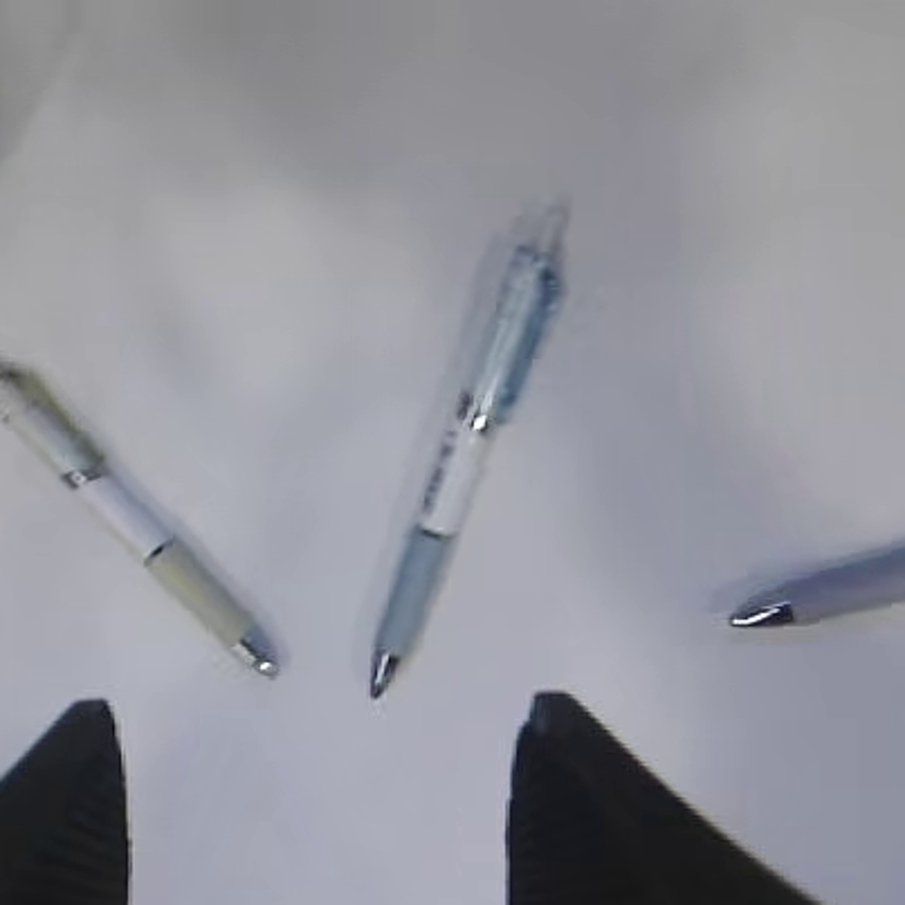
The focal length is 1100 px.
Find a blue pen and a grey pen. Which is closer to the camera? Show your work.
Blue pen: at (463, 450), depth ≈ 32.0 cm
Grey pen: at (890, 576), depth ≈ 28.9 cm
Comparison: 28.9 < 32.0
Answer: grey pen
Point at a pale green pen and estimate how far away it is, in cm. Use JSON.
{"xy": [117, 510], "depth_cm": 35.6}
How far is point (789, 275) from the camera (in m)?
0.294
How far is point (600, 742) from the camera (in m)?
0.103
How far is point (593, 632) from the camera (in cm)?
32.3
